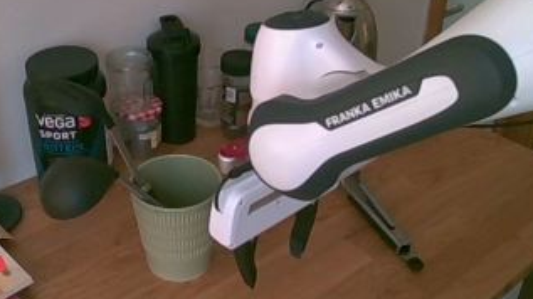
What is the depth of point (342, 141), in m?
0.549
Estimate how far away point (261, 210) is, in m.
0.760
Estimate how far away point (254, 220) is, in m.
0.759
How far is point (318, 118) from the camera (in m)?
0.558
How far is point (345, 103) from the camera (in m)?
0.537
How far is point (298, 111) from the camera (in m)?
0.575
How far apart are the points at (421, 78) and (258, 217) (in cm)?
32.1
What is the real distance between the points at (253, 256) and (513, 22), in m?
0.439
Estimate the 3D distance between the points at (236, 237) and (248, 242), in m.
0.038
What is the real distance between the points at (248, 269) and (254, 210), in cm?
10.4
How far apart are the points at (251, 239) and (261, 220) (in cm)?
3.0
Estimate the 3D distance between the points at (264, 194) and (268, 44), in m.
0.177
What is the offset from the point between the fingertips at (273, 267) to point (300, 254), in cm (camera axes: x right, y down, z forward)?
3.7, -1.5, 1.2
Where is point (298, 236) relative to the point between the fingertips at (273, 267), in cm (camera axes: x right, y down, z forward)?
3.3, -4.1, 0.3
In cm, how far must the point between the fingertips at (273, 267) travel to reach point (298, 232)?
5.6
